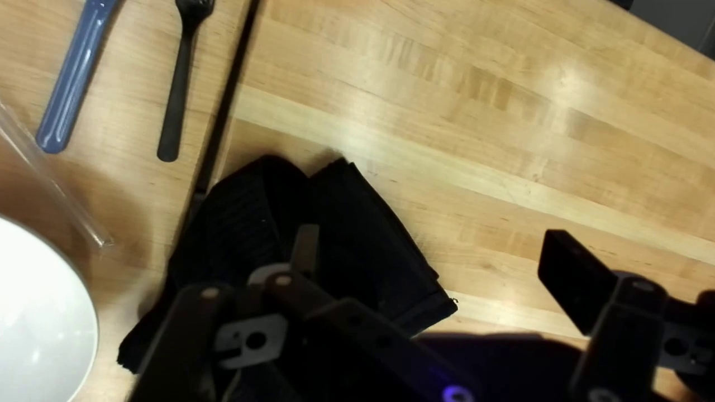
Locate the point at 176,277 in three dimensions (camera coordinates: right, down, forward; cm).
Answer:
(-14.0, 5.8, 31.2)

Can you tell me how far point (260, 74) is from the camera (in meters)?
0.317

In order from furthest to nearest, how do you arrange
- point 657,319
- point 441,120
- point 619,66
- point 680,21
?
point 680,21 → point 619,66 → point 441,120 → point 657,319

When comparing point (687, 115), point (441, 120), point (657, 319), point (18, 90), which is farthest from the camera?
point (687, 115)

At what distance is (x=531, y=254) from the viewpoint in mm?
440

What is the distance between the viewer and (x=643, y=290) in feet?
0.375

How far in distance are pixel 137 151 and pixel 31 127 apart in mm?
68

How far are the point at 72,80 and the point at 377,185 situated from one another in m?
0.241

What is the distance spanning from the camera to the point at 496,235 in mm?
420

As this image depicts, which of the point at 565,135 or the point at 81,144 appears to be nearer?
the point at 81,144

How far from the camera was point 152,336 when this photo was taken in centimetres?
31.2

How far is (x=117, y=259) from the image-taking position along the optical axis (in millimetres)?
330

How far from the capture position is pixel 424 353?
79mm

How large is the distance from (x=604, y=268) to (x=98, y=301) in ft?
1.187

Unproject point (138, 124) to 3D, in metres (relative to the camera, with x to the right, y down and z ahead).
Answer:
(-0.164, -0.058, 0.305)

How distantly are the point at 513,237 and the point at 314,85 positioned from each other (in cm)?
25.5

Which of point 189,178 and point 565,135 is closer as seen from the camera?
point 189,178

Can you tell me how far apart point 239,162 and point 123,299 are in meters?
0.150

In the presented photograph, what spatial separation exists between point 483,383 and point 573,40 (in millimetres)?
392

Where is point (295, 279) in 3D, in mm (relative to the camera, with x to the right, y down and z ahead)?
(-18, 22, 116)

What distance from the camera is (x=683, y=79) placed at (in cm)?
42.2

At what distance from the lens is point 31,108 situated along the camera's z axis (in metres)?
0.284

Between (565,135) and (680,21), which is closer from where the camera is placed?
(565,135)
